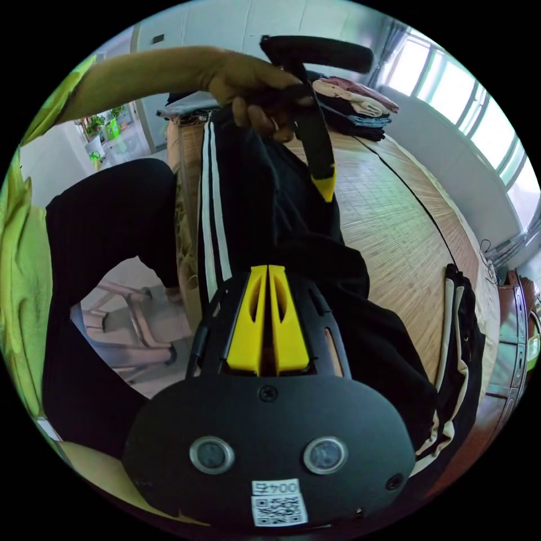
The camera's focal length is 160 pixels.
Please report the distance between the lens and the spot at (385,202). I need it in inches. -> 16.2 inches
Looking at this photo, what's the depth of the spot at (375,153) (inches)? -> 23.2 inches
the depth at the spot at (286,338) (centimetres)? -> 6.8 centimetres
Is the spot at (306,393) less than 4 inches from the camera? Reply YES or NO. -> YES
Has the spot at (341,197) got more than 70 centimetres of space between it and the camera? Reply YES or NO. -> NO
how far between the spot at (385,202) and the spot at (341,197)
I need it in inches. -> 7.9 inches
